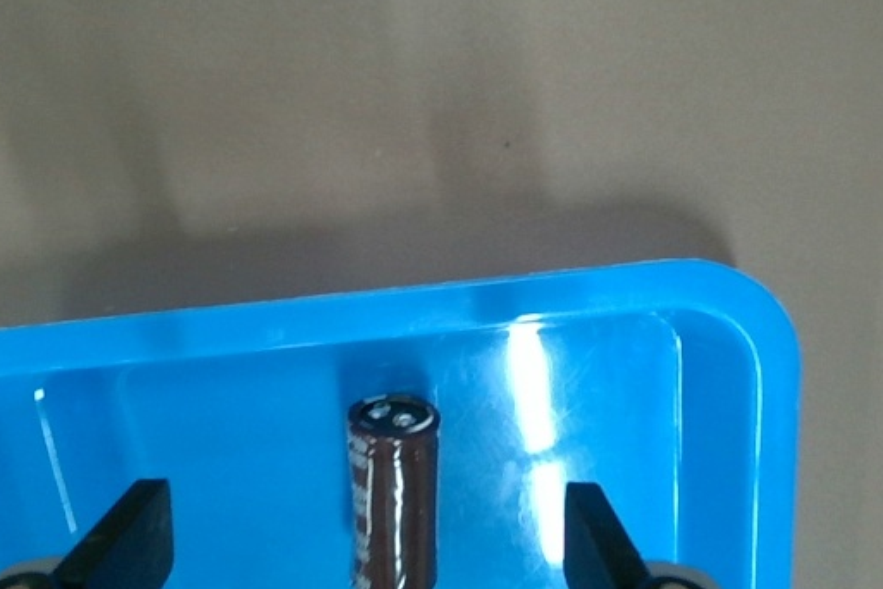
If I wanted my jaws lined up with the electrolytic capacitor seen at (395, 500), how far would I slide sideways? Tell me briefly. Roughly 0.6 centimetres right for the electrolytic capacitor seen at (395, 500).
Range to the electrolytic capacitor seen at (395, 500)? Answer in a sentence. The depth is 20.1 centimetres.
